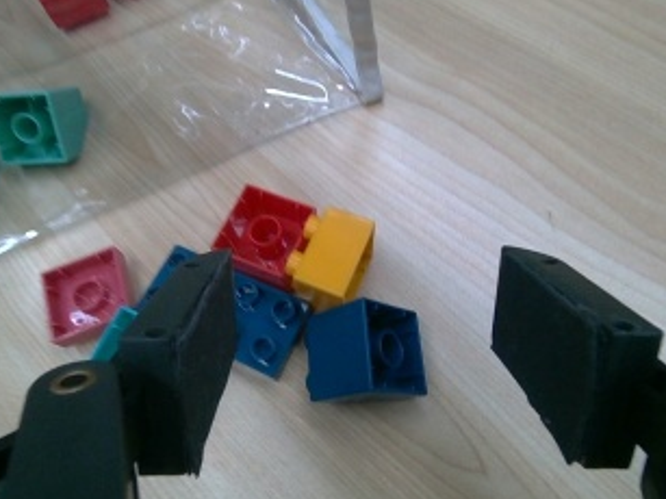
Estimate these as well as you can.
What's the grasp width for the dark blue plastic brick @ column 367, row 348?
Close to 1.6 inches.
